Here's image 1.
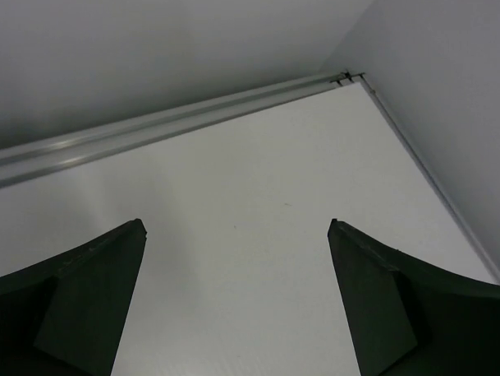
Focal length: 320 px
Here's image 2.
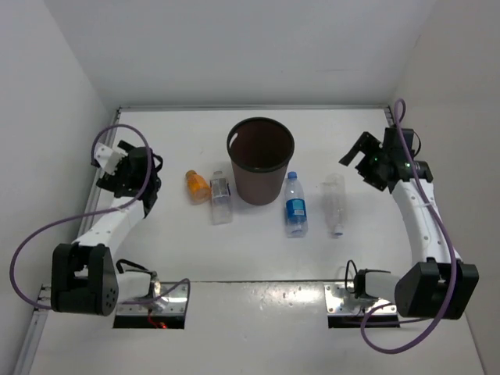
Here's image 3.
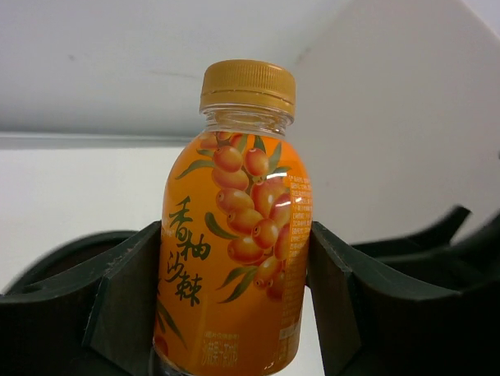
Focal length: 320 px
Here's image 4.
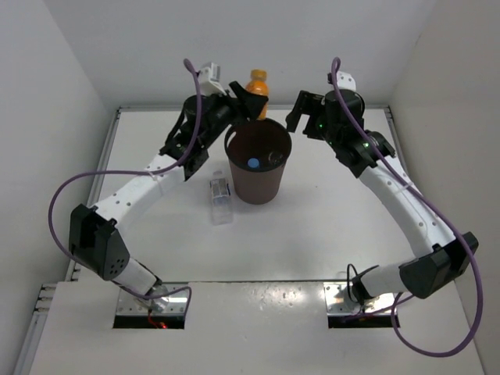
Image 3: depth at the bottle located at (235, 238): 4.1 inches
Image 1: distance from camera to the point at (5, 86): 13.1 inches
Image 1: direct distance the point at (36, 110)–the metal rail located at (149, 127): 5.5 inches
